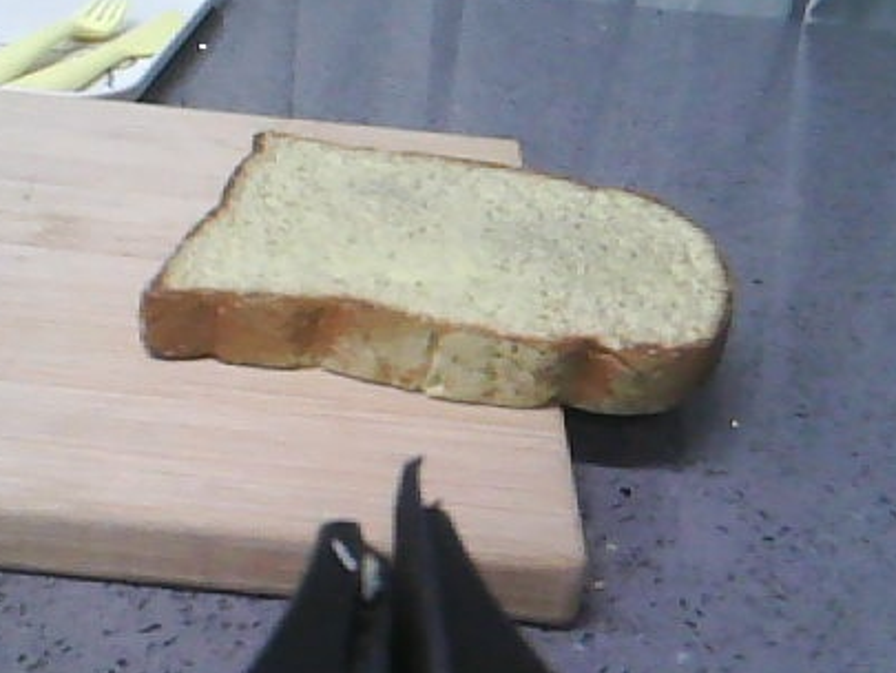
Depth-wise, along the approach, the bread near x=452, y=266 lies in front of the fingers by 16.6 cm.
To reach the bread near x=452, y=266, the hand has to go right.
